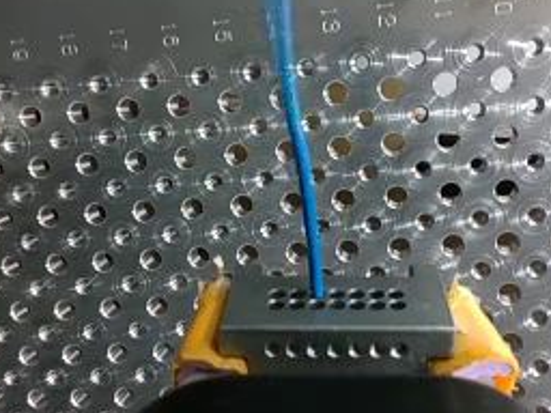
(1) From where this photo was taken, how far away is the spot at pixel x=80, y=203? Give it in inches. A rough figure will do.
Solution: about 10 inches
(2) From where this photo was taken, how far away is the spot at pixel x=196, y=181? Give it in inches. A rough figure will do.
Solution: about 10 inches
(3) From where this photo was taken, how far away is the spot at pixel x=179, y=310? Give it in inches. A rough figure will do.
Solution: about 11 inches
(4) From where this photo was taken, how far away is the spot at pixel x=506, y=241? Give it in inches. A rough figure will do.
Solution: about 9 inches
